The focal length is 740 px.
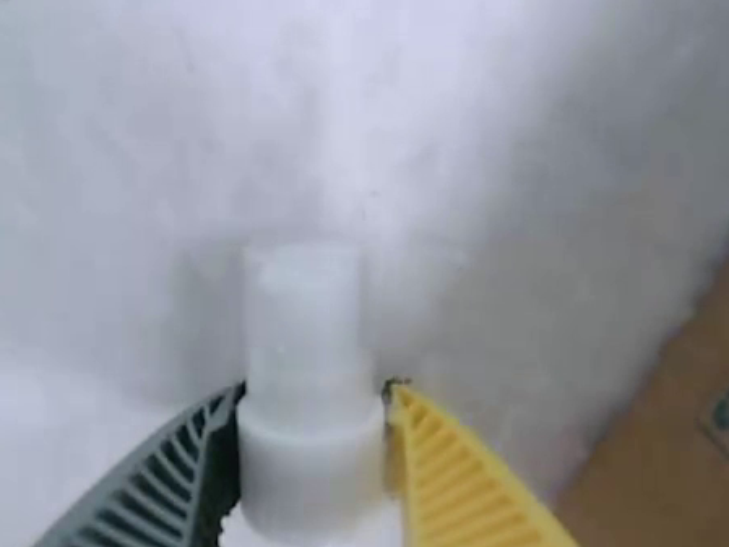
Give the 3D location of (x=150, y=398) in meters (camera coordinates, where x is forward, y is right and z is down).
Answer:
(0.139, -0.041, 0.024)

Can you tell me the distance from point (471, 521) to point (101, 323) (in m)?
0.07

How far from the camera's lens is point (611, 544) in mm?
132

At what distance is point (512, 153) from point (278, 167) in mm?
40

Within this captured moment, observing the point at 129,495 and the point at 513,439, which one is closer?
the point at 129,495

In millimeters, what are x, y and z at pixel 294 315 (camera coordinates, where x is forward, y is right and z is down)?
(109, -10, 6)

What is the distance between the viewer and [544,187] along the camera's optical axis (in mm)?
130

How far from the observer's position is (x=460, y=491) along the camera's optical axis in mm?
102

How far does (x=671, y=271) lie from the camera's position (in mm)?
137

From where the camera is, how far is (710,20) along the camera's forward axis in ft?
0.40

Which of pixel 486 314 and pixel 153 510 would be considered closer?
pixel 153 510

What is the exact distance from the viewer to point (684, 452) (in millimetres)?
126

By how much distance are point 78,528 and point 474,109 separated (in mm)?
87

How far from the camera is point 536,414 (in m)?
0.15

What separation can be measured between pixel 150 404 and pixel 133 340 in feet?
0.04

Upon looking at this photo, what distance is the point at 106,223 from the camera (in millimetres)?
126

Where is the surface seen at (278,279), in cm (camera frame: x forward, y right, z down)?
(11.0, -1.3, 0.1)

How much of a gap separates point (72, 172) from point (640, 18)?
9.6cm

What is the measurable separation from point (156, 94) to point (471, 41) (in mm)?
51

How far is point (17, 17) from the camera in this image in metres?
0.11
